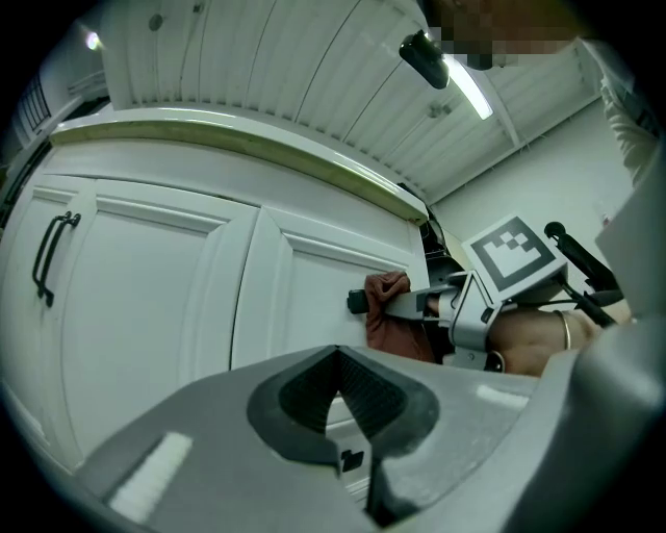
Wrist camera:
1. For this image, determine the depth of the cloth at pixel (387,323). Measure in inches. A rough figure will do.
8
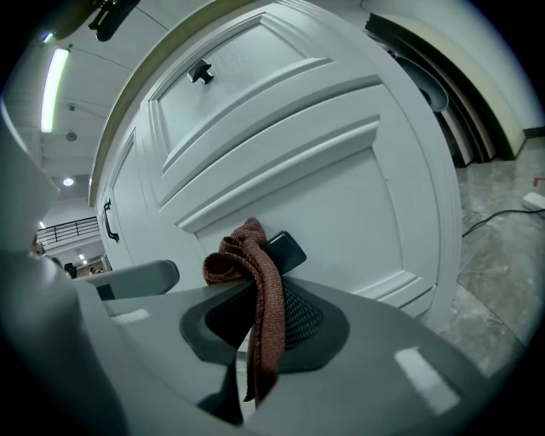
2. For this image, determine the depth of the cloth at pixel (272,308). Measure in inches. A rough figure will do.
3
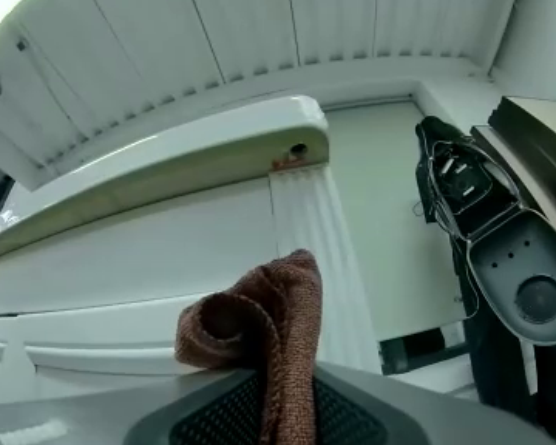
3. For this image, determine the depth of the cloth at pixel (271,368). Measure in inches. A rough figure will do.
3
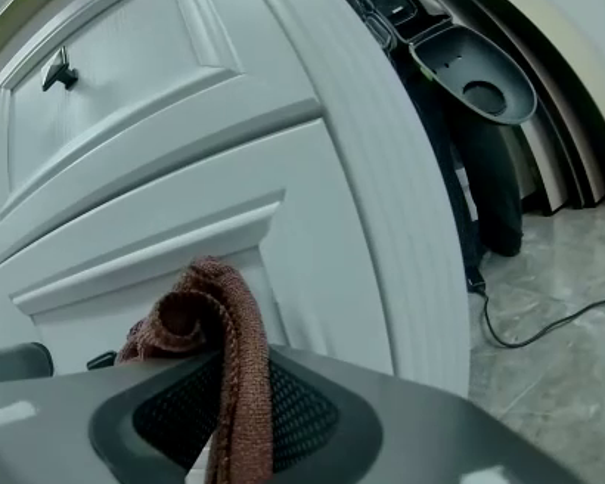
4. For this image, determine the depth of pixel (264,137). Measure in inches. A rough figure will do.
4
